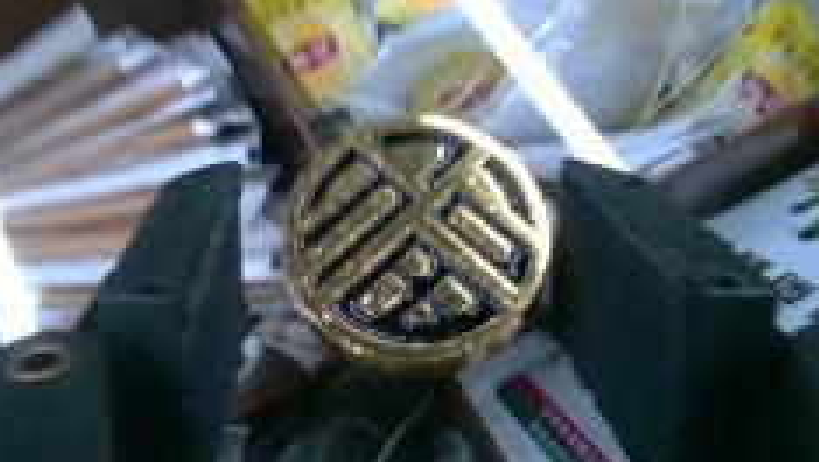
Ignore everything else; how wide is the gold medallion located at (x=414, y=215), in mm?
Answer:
28 millimeters
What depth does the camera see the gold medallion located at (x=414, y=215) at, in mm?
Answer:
82 millimeters
